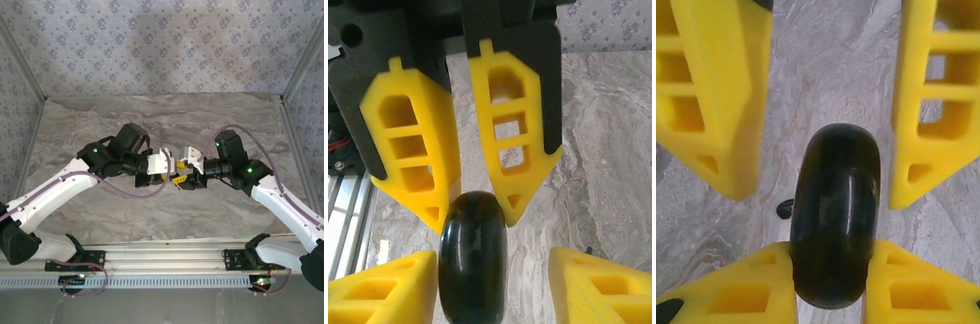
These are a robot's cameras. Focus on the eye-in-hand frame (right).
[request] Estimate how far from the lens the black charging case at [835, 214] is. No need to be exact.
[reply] About 7 centimetres.
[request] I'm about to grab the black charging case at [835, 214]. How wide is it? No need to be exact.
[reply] About 2 centimetres.
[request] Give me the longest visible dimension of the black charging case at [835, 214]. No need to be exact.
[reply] About 4 centimetres.
